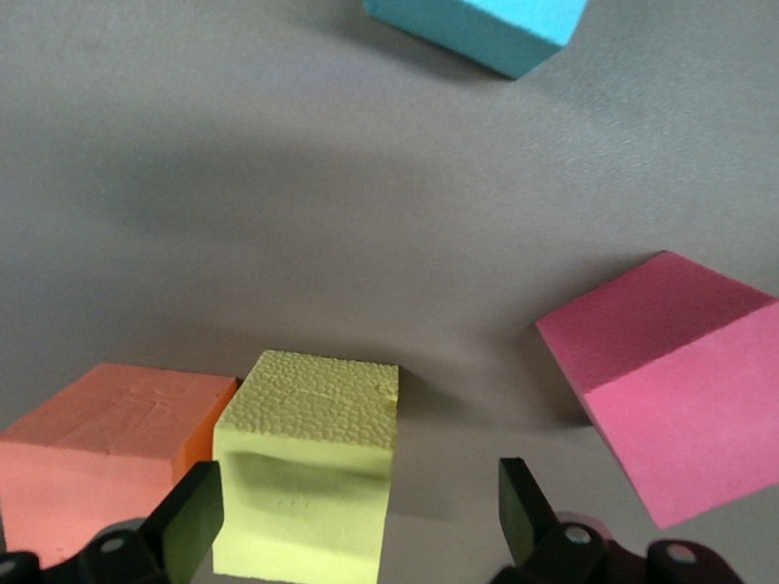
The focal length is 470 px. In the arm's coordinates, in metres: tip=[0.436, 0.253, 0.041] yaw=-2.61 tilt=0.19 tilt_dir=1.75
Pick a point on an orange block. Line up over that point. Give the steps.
Orange block: pixel (90, 461)
Going straight down, the gripper lands at: (361, 465)
Gap right in the picture ≈ -0.091 m
Gap up in the picture ≈ 0.006 m
Picture right, in the arm's axes = (cos(yaw), sin(yaw)) = (cos(-2.61), sin(-2.61)) = (-0.862, -0.507)
Picture up, in the arm's axes = (-sin(yaw), cos(yaw)) = (0.507, -0.862)
Move = gap right * picture right + gap up * picture up = -0.091 * (-0.862, -0.507) + 0.006 * (0.507, -0.862) = (0.081, 0.041) m
New position = tip + move = (0.436, 0.253) + (0.081, 0.041) = (0.517, 0.294) m
Length of the move = sqrt(0.081^2 + 0.041^2) = 0.091 m
Lined up before moving (within 0.02 m)? 0.091 >= 0.02, so no
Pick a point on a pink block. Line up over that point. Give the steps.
Pink block: pixel (666, 353)
Going straight down, the gripper lands at: (361, 465)
Gap right in the picture ≈ 0.090 m
Gap up in the picture ≈ 0.049 m
Picture right, in the arm's axes = (cos(yaw), sin(yaw)) = (cos(-2.61), sin(-2.61)) = (-0.862, -0.507)
Picture up, in the arm's axes = (-sin(yaw), cos(yaw)) = (0.507, -0.862)
Move = gap right * picture right + gap up * picture up = 0.090 * (-0.862, -0.507) + 0.049 * (0.507, -0.862) = (-0.053, -0.088) m
New position = tip + move = (0.436, 0.253) + (-0.053, -0.088) = (0.383, 0.165) m
Length of the move = sqrt((-0.053)^2 + (-0.088)^2) = 0.103 m
Lined up before moving (within 0.02 m)? 0.103 >= 0.02, so no
